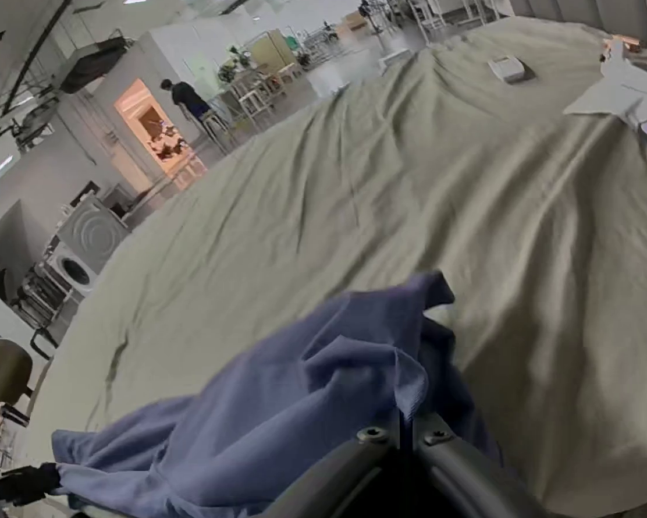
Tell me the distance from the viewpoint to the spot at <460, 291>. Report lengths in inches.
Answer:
8.9 inches.
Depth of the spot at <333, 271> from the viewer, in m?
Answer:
Around 0.330 meters.
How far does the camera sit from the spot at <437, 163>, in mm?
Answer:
The depth is 360 millimeters.
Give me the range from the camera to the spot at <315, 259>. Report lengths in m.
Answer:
0.363 meters or so.
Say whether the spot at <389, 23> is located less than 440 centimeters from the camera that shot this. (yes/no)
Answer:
No
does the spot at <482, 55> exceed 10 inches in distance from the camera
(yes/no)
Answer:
Yes
